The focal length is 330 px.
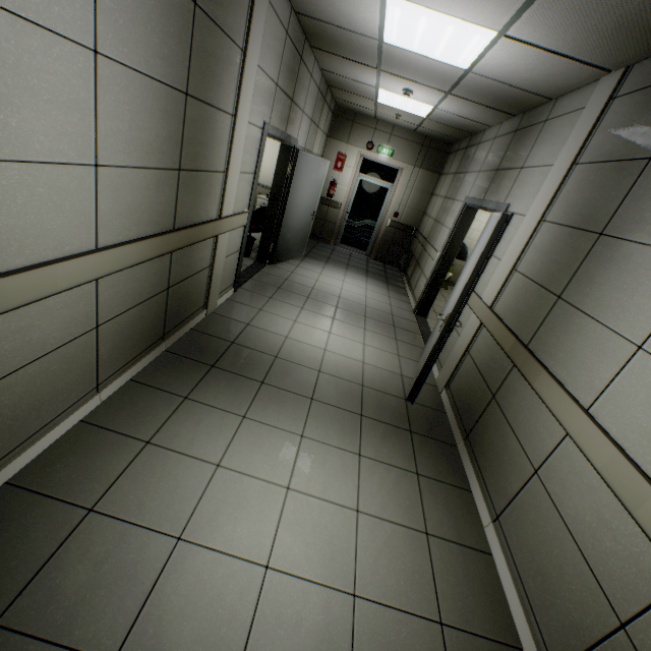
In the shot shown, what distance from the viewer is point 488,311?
3.35 meters

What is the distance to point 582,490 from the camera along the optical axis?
177 centimetres

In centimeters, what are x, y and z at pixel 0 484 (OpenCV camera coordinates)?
(-173, 85, 173)

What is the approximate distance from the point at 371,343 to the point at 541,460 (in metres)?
2.65

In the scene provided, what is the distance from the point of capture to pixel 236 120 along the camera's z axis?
3008mm

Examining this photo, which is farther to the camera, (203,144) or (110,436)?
(203,144)

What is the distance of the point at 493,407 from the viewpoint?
9.21 feet

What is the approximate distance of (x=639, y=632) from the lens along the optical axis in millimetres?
1332

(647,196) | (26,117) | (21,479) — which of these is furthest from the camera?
(647,196)

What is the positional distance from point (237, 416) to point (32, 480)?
125 cm

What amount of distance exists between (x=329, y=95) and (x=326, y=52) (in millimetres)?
2522

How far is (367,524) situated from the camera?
216 centimetres

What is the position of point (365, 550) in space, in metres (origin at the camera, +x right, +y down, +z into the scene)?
(0.25, 1.39, 2.00)

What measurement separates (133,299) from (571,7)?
353 cm

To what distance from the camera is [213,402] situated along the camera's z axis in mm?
2711

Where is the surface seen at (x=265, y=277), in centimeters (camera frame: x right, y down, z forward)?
(-103, -84, 563)

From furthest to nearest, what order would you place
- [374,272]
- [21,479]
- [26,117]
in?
[374,272]
[21,479]
[26,117]

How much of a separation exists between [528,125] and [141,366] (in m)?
5.09

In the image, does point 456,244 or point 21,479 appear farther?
point 456,244

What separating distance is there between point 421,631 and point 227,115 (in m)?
3.90

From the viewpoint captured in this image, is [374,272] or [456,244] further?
[374,272]

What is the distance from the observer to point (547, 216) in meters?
2.95

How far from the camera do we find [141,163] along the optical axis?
2.02 metres
